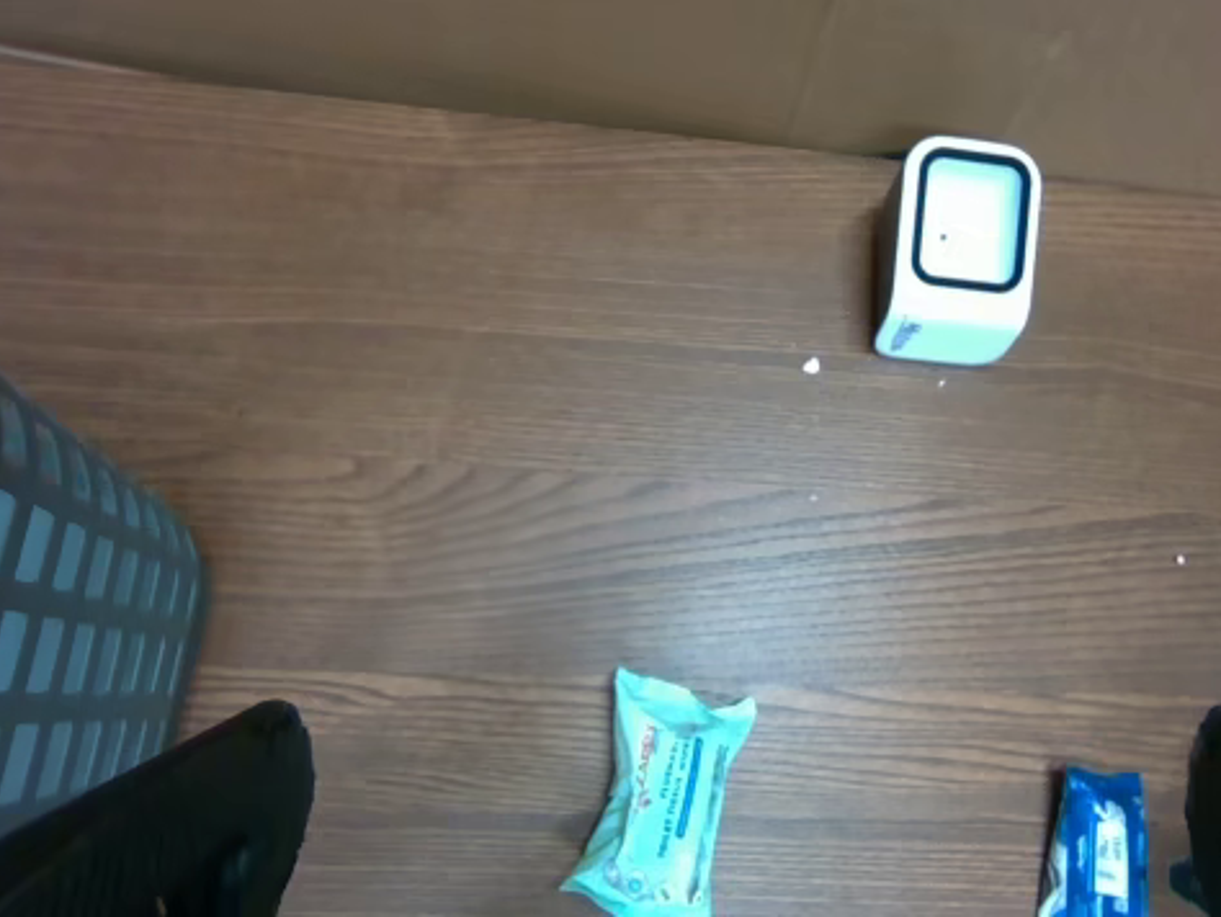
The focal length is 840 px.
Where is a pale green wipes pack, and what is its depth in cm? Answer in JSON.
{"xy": [642, 874], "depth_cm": 41.8}
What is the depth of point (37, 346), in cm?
48.5
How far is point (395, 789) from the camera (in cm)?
44.6
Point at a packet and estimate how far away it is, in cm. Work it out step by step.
Pixel: (1088, 812)
Edges: (1052, 842), (1145, 842)
Size in the image = 1145 - 1052 = 93 px
Actual size ~ 5.1 cm
Depth = focal length * actual size / size in the image = 840 * 5.1 / 93 = 46.1 cm
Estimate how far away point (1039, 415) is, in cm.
56.9
